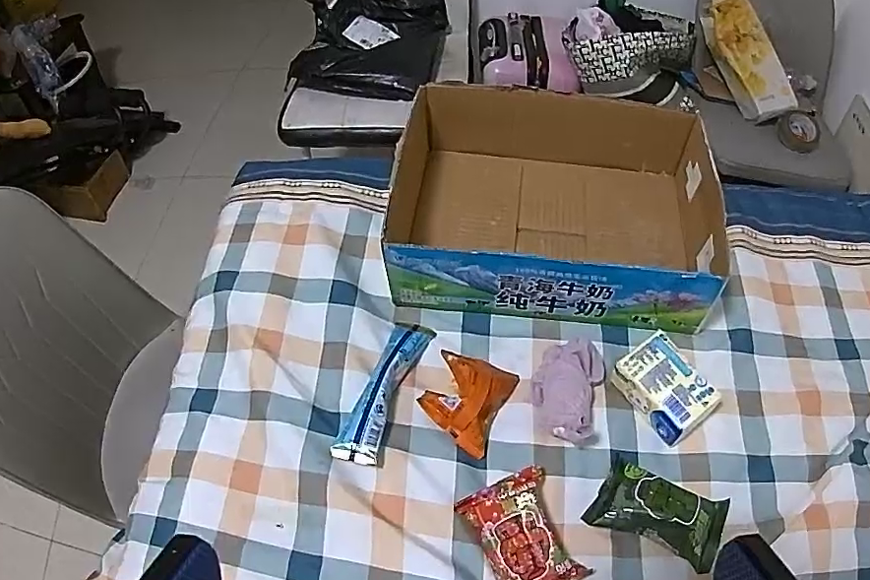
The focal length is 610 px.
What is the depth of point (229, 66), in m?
2.129
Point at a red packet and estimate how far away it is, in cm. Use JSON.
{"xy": [523, 540], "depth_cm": 50.8}
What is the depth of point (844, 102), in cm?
126.3
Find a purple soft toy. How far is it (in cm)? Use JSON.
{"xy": [567, 388], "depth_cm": 57.3}
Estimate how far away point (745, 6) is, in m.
1.198
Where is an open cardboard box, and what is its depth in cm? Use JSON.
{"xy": [553, 290], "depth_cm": 59.5}
